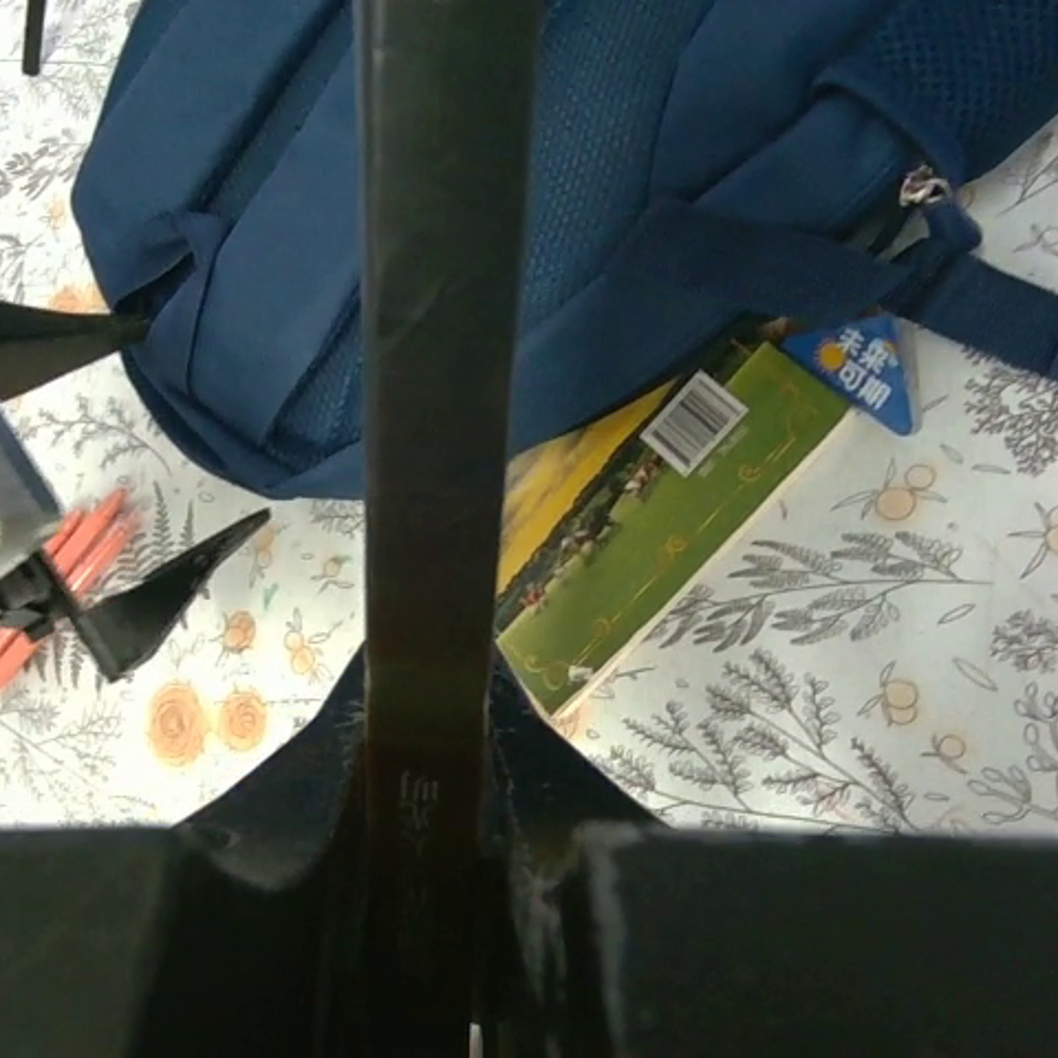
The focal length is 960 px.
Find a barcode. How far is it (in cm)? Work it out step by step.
Pixel: (702, 413)
Opposite edges: (661, 457), (723, 389)
Size in the image = √((723 − 661)² + (457 − 389)²) = 92 px
Actual size ≈ 3.1 cm
Depth = focal length × actual size ÷ size in the image = 960 × 3.1 ÷ 92 = 32.3 cm
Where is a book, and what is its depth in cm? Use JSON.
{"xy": [635, 494], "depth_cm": 33.7}
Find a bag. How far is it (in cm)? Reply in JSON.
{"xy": [759, 126], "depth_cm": 27.3}
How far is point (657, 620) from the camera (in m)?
0.337
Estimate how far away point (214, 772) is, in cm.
43.2
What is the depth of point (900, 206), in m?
0.279
